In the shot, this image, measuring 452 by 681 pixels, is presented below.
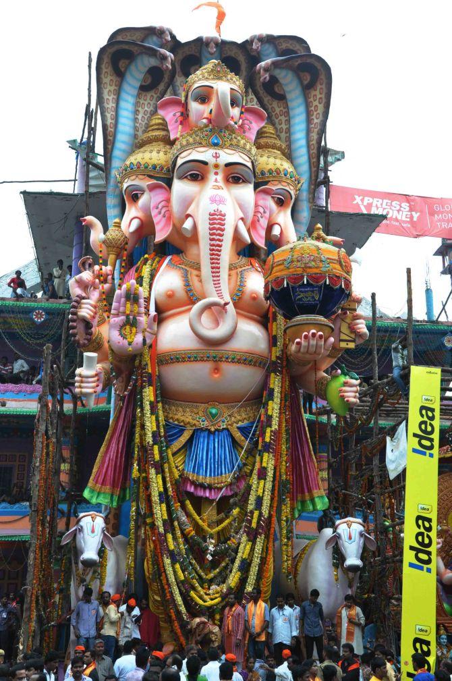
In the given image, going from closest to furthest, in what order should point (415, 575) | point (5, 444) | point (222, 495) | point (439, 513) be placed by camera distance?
point (415, 575), point (222, 495), point (439, 513), point (5, 444)

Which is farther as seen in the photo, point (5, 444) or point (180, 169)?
point (5, 444)

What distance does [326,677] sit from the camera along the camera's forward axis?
5.48m

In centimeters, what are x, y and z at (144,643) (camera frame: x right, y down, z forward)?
(-79, 291, 825)

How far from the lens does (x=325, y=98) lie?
437 inches

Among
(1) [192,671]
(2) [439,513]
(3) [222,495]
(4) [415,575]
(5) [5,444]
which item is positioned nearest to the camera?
(1) [192,671]

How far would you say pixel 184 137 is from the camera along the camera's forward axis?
392 inches

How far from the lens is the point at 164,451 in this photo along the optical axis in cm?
908

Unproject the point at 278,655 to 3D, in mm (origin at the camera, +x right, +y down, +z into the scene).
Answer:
(534, 3177, 8672)

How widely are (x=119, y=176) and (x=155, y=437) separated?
3430 millimetres

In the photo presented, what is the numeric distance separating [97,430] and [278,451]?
656 centimetres

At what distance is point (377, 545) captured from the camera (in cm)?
991

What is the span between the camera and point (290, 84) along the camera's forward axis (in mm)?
11078

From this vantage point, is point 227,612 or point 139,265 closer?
point 227,612

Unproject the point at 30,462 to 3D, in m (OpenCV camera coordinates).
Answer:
(-3.39, 2.11, 14.86)

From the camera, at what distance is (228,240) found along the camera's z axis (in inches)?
372

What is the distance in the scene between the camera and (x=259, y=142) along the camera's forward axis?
10.9 m

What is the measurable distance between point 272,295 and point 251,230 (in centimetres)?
151

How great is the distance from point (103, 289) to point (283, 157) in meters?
2.94

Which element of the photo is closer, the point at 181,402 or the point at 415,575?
the point at 415,575

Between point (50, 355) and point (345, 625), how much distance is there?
413 centimetres

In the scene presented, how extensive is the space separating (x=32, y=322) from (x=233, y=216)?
23.7 feet

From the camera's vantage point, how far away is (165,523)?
874cm
